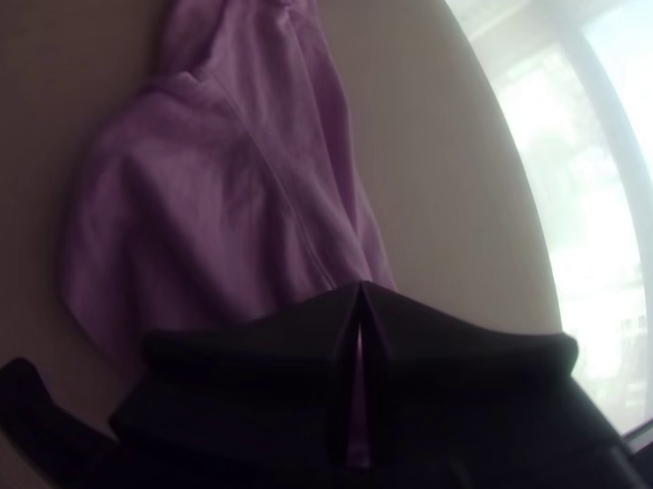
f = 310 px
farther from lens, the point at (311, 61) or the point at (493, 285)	the point at (493, 285)
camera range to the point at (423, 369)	3.6 cm
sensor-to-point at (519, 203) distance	31.3 cm
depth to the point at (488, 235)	25.8 cm
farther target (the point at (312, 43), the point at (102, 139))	the point at (312, 43)
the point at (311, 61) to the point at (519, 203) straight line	28.3 cm
